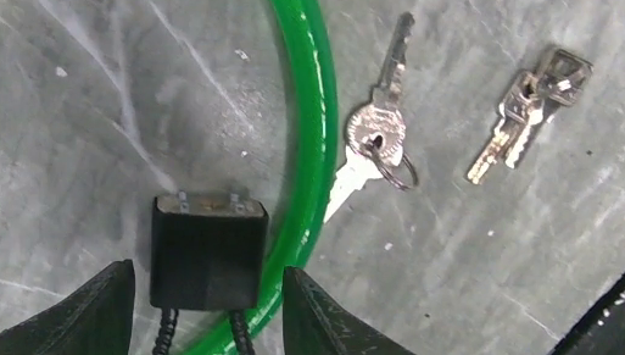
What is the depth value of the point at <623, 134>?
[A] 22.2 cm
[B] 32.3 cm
A
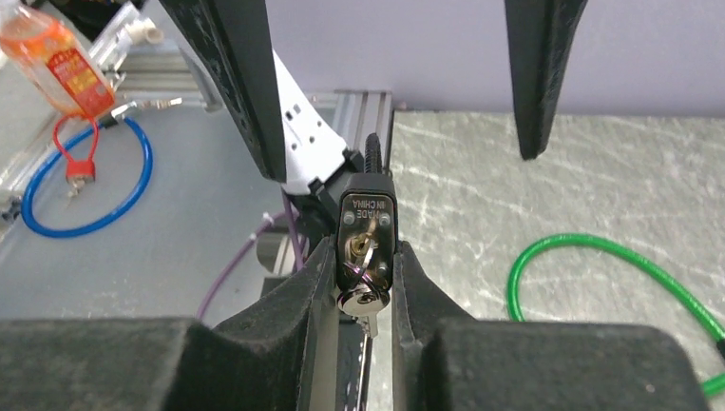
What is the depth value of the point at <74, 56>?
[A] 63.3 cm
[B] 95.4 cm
A
